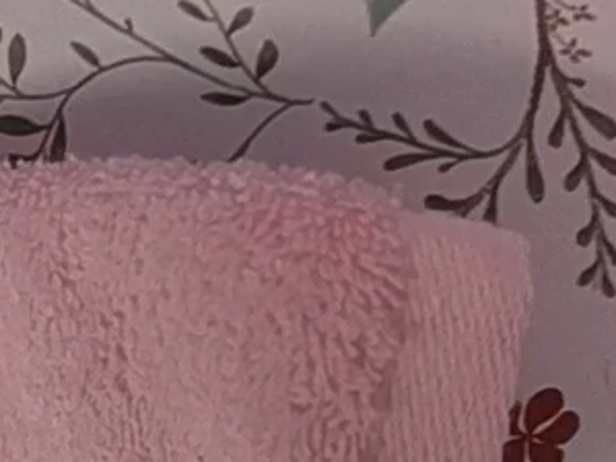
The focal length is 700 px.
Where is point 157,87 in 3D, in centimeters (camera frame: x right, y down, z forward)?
(-2.4, -2.3, 10.8)

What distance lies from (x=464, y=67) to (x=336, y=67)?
20 millimetres

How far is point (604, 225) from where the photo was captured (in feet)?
0.362

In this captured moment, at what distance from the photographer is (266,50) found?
0.108m

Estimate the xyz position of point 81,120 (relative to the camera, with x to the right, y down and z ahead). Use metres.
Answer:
(-0.036, -0.018, 0.109)

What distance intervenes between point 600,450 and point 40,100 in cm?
11.4

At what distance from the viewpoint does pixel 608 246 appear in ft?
0.363

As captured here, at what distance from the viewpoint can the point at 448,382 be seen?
0.087 meters

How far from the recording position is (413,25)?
0.352 ft

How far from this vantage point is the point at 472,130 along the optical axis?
109mm

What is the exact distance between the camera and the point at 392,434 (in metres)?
0.088

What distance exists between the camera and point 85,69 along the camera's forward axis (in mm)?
108

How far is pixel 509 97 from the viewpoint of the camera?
0.108 m

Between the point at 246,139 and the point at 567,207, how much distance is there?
0.174 ft

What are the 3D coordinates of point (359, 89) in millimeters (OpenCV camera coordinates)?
(8, -22, 108)

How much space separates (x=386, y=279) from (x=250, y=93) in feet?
0.132
